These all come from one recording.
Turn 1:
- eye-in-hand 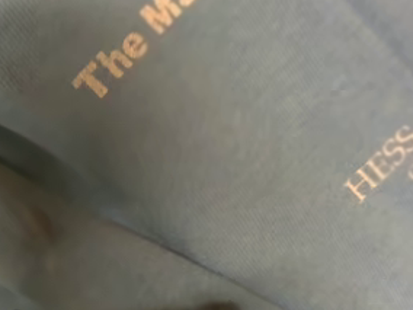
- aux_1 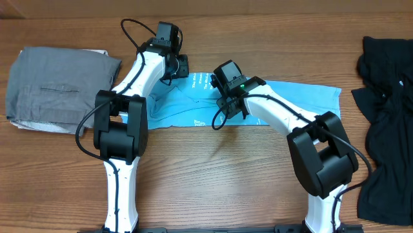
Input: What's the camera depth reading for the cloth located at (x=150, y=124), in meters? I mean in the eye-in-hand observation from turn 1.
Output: approx. 0.106 m
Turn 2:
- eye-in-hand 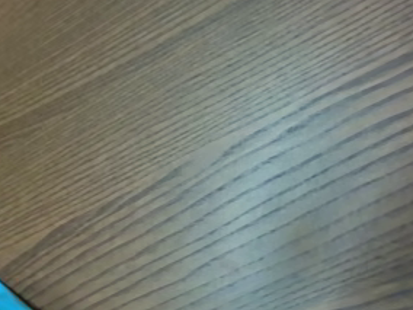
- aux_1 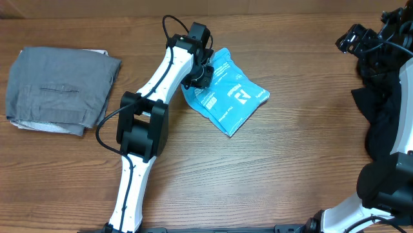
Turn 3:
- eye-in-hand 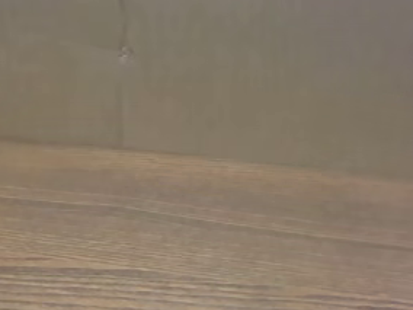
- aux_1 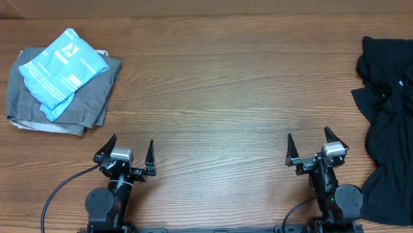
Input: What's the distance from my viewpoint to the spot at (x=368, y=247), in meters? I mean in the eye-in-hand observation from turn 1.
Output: approx. 0.128 m
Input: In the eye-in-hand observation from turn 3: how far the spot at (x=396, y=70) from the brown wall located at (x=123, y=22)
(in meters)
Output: approx. 0.329 m
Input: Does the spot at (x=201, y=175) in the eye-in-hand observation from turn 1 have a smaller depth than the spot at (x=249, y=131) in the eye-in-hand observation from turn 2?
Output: yes
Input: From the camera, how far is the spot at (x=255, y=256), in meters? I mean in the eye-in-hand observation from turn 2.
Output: approx. 0.325 m
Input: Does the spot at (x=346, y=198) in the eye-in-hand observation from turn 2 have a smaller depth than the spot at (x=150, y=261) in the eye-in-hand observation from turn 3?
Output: yes
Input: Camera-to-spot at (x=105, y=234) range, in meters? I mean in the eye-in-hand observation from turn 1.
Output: approx. 0.107 m
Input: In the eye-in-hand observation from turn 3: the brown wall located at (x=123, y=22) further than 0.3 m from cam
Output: yes
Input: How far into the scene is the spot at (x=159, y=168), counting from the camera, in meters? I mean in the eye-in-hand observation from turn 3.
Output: approx. 0.599 m
